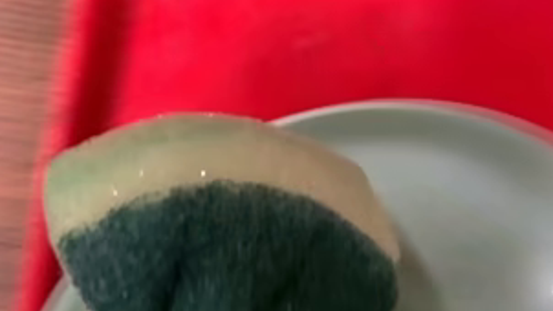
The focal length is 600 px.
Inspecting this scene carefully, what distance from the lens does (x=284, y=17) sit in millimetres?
164

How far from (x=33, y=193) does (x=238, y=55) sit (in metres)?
0.07

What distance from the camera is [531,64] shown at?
0.18 m

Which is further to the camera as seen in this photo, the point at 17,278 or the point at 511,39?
the point at 511,39

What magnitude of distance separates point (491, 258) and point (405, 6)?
7.5 centimetres

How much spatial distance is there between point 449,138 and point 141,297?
11.2 cm

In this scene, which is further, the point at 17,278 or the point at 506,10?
the point at 506,10

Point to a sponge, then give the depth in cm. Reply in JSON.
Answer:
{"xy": [226, 260], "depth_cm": 8.4}

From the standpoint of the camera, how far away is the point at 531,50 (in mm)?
180

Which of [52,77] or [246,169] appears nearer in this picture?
[246,169]

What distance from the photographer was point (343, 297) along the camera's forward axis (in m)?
0.09

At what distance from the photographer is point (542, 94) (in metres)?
0.18

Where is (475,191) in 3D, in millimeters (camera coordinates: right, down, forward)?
(54, 10, 172)

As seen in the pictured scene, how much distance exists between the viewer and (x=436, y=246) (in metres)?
0.17

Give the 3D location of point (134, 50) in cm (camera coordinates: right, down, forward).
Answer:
(-3.8, -2.8, 15.5)

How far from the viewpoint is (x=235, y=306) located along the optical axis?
0.273ft

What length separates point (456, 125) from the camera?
16.8cm
